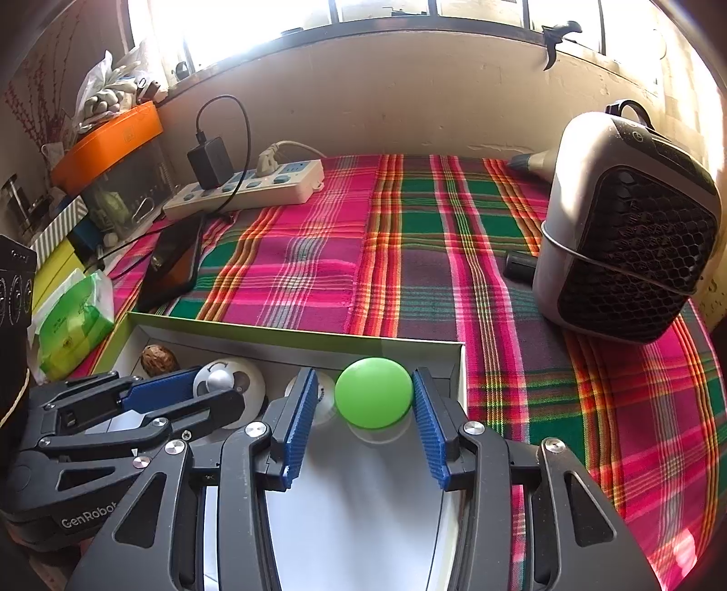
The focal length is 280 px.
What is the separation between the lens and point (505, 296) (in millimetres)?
170

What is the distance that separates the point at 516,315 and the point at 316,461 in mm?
146

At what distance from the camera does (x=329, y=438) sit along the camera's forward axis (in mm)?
128

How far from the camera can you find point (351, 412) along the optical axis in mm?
107

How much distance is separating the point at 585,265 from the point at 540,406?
77 mm

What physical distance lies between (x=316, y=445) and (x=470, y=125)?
42.9cm

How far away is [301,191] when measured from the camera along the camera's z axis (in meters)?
0.283

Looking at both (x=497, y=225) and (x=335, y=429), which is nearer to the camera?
(x=335, y=429)

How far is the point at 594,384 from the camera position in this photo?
0.386 feet

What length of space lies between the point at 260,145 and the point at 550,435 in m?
0.522

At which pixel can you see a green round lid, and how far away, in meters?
[373,398], 0.109 meters

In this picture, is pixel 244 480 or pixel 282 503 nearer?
pixel 244 480

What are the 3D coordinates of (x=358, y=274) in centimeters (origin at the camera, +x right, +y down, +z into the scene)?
(-0.2, -2.2, 20.2)

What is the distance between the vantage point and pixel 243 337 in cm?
14.4

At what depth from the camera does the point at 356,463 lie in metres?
0.118

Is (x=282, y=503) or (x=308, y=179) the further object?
(x=308, y=179)

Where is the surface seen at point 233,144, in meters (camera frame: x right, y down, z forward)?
(-0.227, -0.284, 0.398)

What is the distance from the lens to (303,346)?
0.454 ft
